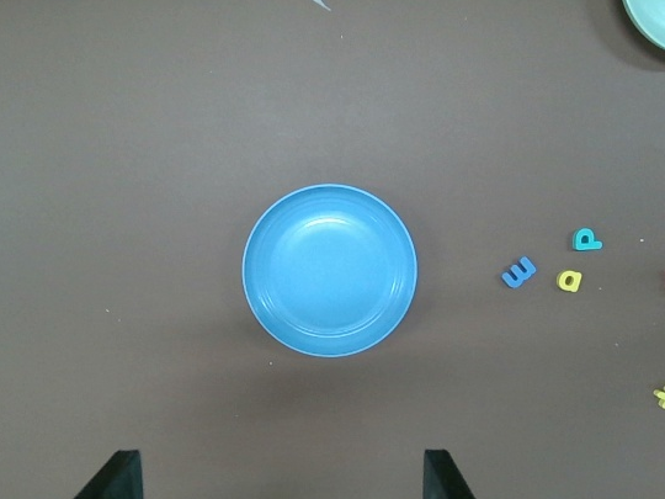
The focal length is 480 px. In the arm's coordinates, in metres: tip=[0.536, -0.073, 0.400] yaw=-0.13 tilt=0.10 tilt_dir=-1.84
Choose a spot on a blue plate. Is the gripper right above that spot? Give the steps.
Blue plate: at (330, 259)
Spot straight below the gripper: (310, 271)
Error right in the image ≈ 0.023 m
Error up in the image ≈ 0.013 m
Image right, in the arm's axes = (cos(yaw), sin(yaw)) = (cos(-0.13), sin(-0.13)) = (0.992, -0.130)
Image up, in the arm's axes = (-sin(yaw), cos(yaw)) = (0.130, 0.992)
Move = error right × image right + error up × image up = 0.023 × (0.992, -0.130) + 0.013 × (0.130, 0.992) = (0.025, 0.010) m
Goal = tip + move = (0.536, -0.073) + (0.025, 0.010) = (0.561, -0.063) m
Length of the move = √(0.025² + 0.010²) = 0.027 m
Lined up (within 0.02 m)? 0.027 ≥ 0.02, so no
